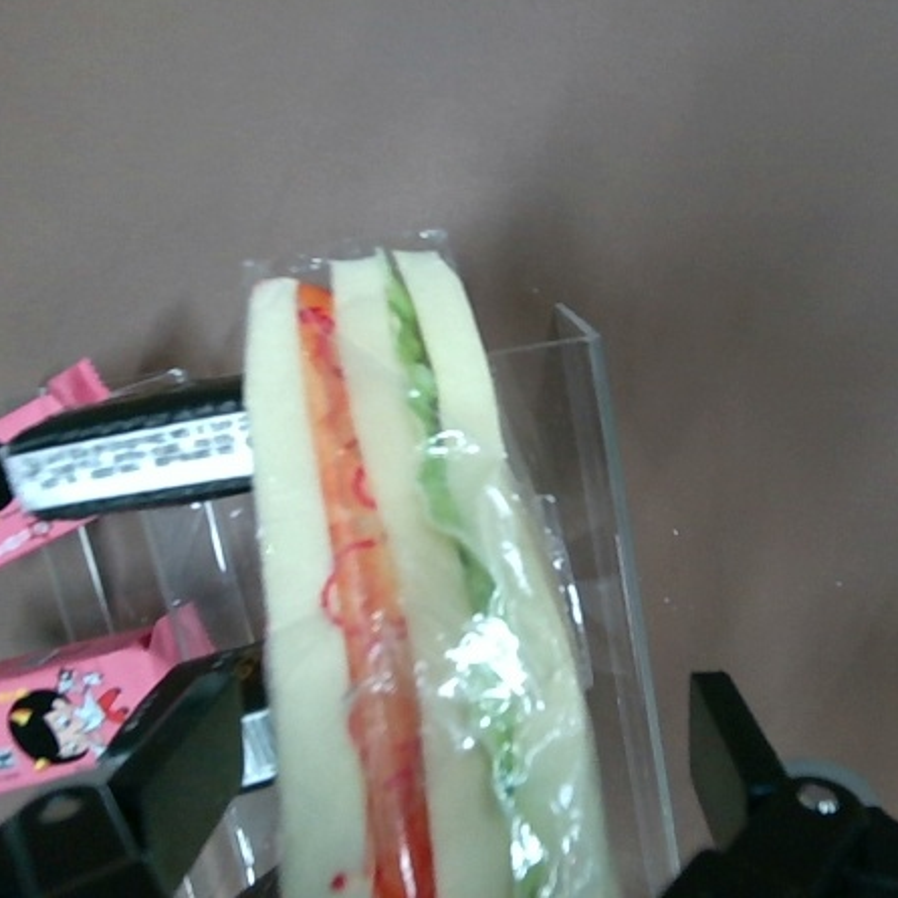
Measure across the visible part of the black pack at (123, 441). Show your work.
True size ≈ 3.2 cm
Endpoints: (116, 396), (136, 510)
Size in the image = √((136 − 116)² + (510 − 396)²) = 116 px
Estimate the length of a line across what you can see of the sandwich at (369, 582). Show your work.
True size ≈ 5.2 cm
Endpoints: (265, 591), (549, 569)
Size in the image = √((549 − 265)² + (591 − 569)²) = 285 px
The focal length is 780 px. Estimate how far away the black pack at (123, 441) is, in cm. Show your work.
Depth = focal length × true size ÷ size in the image = 780 × 3.2 ÷ 116 = 21.5 cm
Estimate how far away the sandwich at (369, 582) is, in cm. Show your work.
Depth = focal length × true size ÷ size in the image = 780 × 5.2 ÷ 285 = 14.2 cm
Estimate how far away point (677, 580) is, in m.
0.36
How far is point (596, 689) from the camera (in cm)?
37.3
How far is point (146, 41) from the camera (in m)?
0.32
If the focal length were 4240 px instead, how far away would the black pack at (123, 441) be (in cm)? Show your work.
Depth = focal length × true size ÷ size in the image = 4240 × 3.2 ÷ 116 = 117.0 cm
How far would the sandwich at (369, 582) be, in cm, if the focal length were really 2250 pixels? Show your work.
Depth = focal length × true size ÷ size in the image = 2250 × 5.2 ÷ 285 = 41.1 cm
